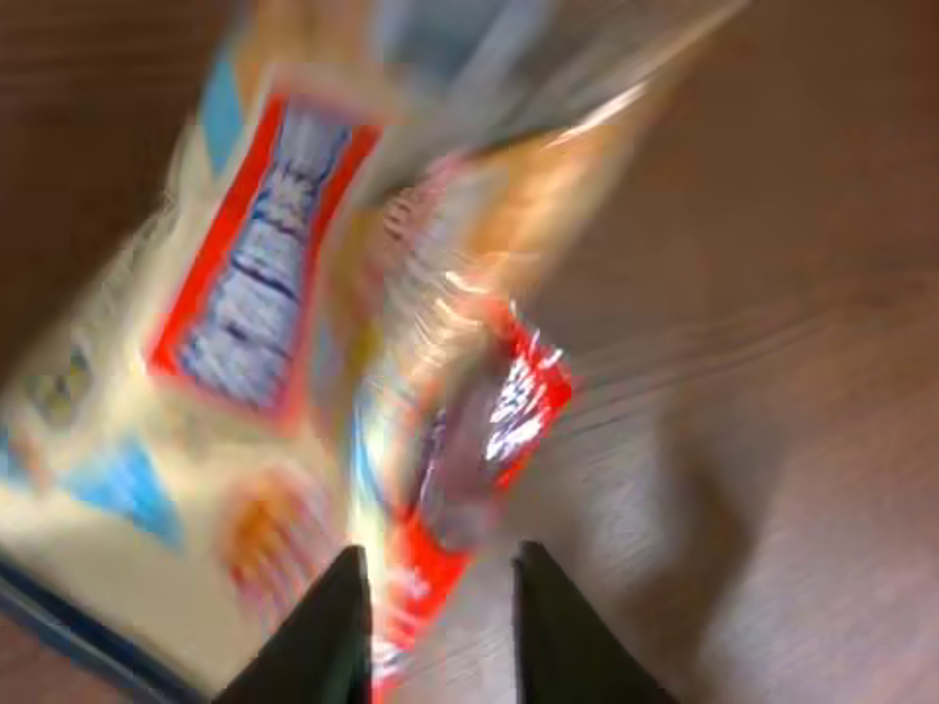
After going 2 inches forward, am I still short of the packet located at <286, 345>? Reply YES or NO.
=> YES.
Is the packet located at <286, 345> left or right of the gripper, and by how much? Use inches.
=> Left: 2.1 inches.
